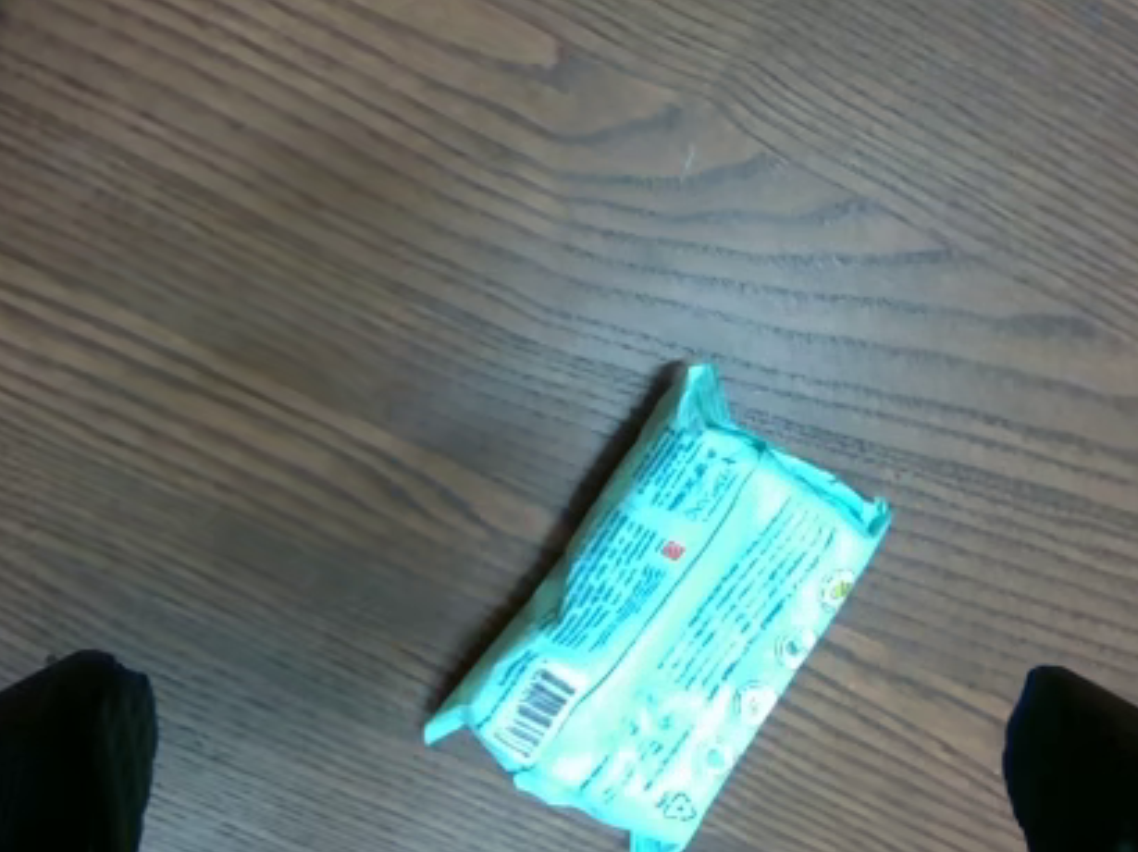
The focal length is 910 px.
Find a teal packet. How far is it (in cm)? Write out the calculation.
Pixel: (614, 700)
Opposite edges: (545, 801), (789, 457)
Apparent span = √((789 − 545)² + (801 − 457)²) = 422 px
Physical span ≈ 11.7 cm
Distance from the camera = focal length × physical span / apparent span = 910 × 11.7 / 422 = 25.2 cm
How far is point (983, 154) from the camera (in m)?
0.28
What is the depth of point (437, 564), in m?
0.26
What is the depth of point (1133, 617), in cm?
28.6
